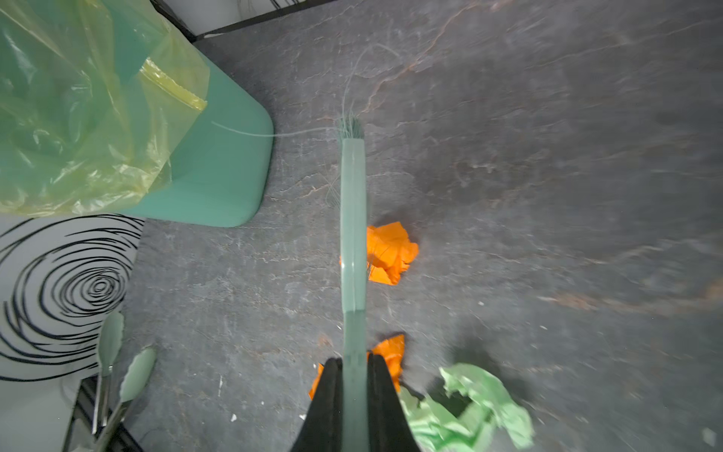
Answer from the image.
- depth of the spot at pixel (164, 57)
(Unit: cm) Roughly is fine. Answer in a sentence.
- The distance between the lens and the spot at pixel (164, 57) is 22 centimetres.
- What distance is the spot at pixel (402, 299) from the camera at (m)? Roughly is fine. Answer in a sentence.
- Relative to the camera, the spot at pixel (402, 299) sits at a depth of 0.26 metres.
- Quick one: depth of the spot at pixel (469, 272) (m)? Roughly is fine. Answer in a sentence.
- From the lens, the spot at pixel (469, 272) is about 0.24 metres away.
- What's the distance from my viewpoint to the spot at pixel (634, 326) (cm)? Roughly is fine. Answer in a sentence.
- Relative to the camera, the spot at pixel (634, 326) sits at a depth of 18 centimetres.
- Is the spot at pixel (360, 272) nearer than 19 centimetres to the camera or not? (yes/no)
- Yes
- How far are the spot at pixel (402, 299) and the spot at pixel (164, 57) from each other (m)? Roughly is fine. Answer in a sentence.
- The distance from the spot at pixel (402, 299) to the spot at pixel (164, 57) is 0.30 metres.
